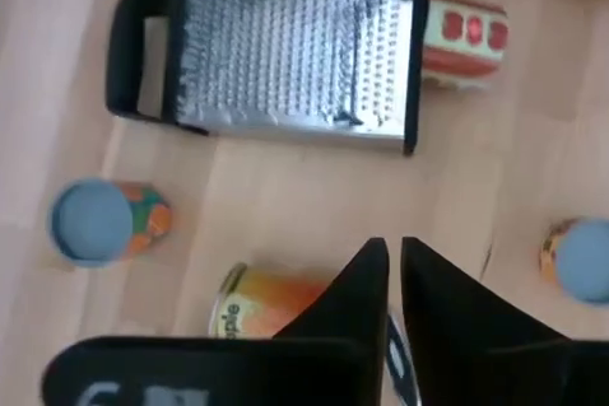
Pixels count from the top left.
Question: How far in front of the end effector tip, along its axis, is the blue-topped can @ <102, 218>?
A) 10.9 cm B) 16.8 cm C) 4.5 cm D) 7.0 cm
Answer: B

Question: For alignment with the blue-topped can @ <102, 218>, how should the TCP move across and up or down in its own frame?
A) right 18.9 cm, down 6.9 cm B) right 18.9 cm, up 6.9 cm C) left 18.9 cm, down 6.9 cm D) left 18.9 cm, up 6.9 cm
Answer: C

